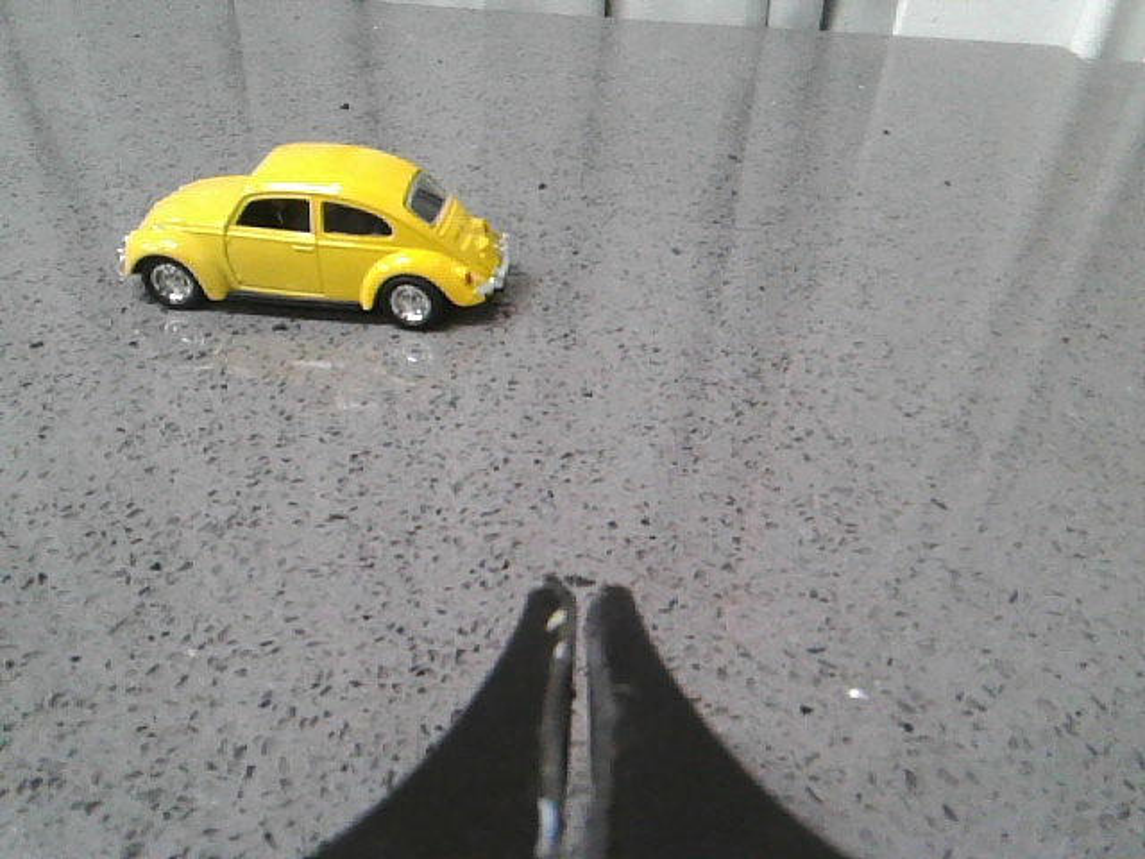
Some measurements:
How long is the car at column 313, row 235 in reality?
Answer:
That's around 0.107m.
Judging by the image, how wide do you think the car at column 313, row 235 is?
Answer:
Something like 0.048m.
In this picture, how far from the camera is the car at column 313, row 235?
Answer:
Depth: 0.248m.
